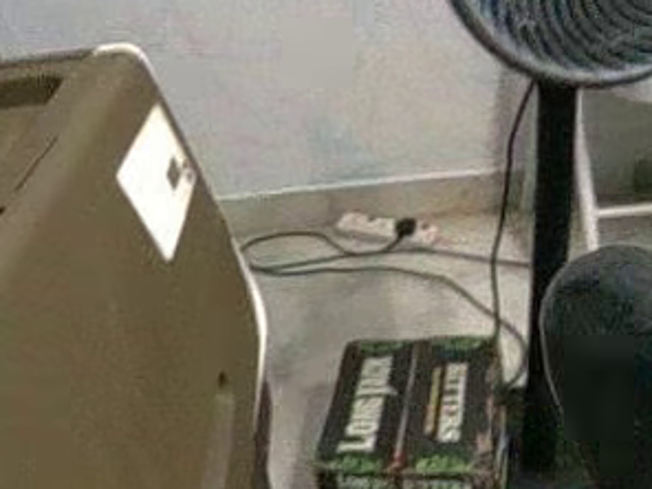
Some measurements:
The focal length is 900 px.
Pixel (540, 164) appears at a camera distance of 37 inches.
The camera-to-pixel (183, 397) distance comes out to 16 inches.
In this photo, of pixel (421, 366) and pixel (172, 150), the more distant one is pixel (421, 366).
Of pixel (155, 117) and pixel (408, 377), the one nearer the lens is pixel (155, 117).
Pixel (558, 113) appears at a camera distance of 35 inches.
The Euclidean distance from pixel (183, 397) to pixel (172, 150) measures 6 inches.
